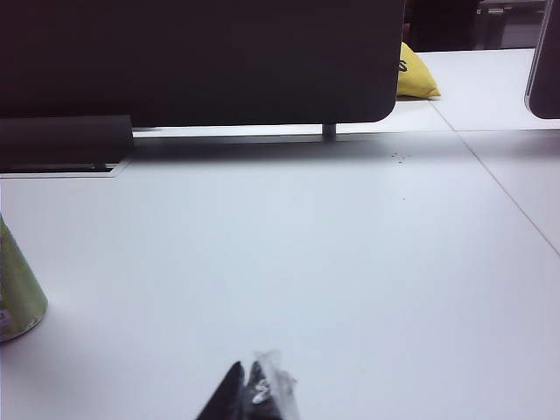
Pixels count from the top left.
Is the point at column 86, row 101 less than 40 centimetres from the camera? Answer yes or no. -> No
Is a can in the frame? Answer yes or no. -> Yes
